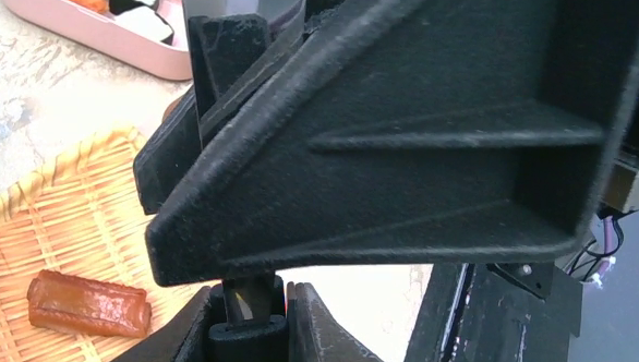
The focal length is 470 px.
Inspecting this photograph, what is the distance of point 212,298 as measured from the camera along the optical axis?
4.71 inches

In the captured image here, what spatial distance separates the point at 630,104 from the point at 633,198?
23 mm

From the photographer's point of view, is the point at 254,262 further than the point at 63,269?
No

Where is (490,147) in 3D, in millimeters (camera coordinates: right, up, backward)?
(32, 6, -90)

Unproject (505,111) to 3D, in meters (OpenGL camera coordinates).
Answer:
(0.033, 0.012, -0.087)

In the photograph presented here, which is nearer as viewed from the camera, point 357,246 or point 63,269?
point 357,246

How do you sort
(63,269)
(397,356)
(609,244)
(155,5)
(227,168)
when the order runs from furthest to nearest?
(609,244) → (155,5) → (397,356) → (63,269) → (227,168)

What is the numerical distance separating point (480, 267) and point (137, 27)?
379 millimetres

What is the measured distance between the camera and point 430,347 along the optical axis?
39.1 centimetres

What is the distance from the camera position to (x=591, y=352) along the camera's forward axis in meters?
0.46

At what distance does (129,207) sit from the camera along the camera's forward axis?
1.058ft

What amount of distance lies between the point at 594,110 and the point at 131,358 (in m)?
0.09

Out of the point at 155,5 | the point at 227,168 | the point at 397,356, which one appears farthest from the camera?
the point at 155,5

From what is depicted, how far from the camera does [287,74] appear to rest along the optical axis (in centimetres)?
7.5

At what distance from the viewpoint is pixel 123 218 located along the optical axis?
31.9cm

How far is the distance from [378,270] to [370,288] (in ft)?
0.07

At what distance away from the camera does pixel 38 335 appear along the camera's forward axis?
263 millimetres

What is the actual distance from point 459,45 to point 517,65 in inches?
0.50

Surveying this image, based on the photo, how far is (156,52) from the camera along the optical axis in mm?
384

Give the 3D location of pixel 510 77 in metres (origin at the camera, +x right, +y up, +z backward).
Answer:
(0.033, 0.018, -0.086)

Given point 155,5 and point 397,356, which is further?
point 155,5

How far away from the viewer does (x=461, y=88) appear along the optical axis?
0.08 meters

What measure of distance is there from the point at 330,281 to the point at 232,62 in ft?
1.03
